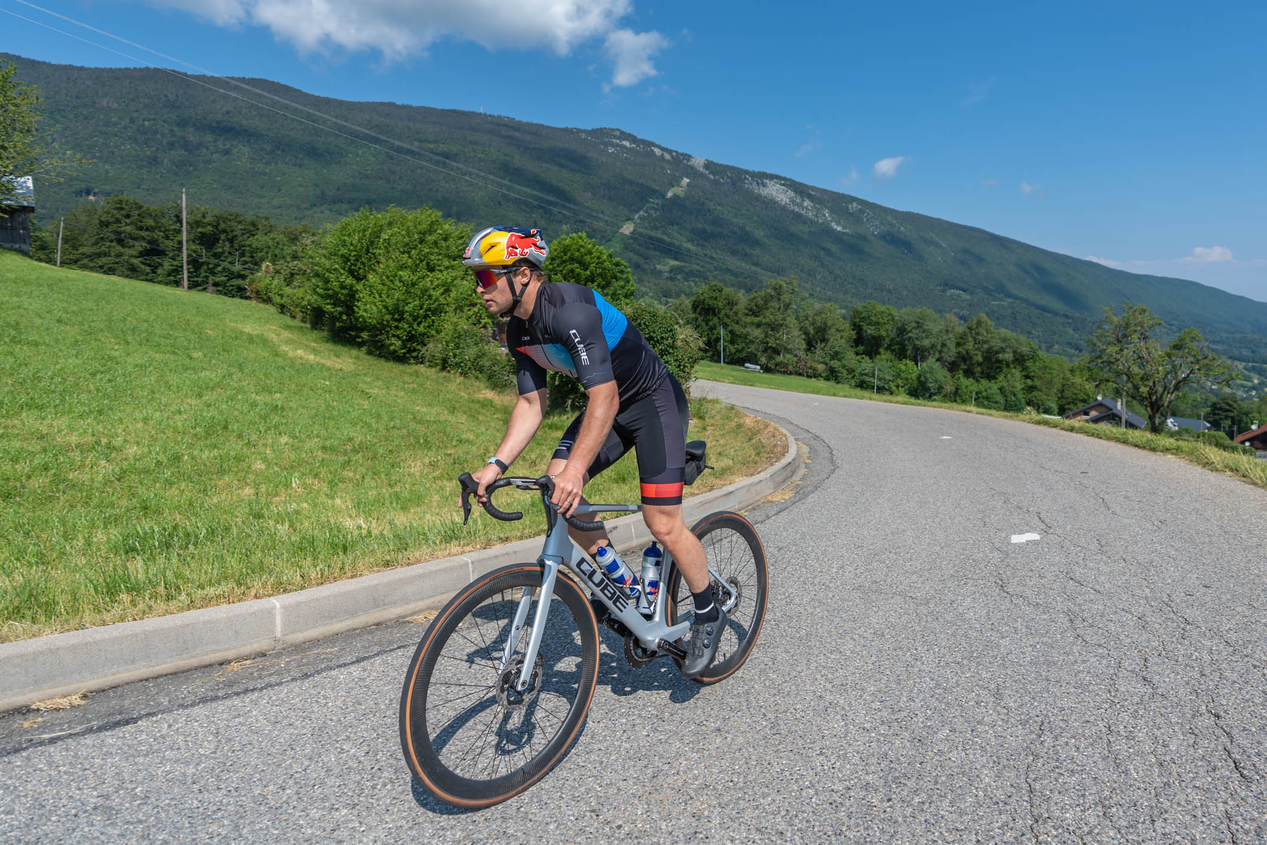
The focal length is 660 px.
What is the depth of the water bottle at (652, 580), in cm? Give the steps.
Edge pixels: (657, 542), (650, 611)
Actual span ≈ 33.1 cm
Span in the image = √((657 - 650)² + (611 - 542)²) = 69 px
Depth = focal length × actual span / span in the image = 660 × 33.1 / 69 = 316.6 cm
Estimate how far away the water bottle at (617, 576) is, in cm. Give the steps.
Edge pixels: (598, 547), (638, 597)
Actual span ≈ 27.9 cm
Span in the image = √((638 - 598)² + (597 - 547)²) = 64 px
Depth = focal length × actual span / span in the image = 660 × 27.9 / 64 = 287.7 cm
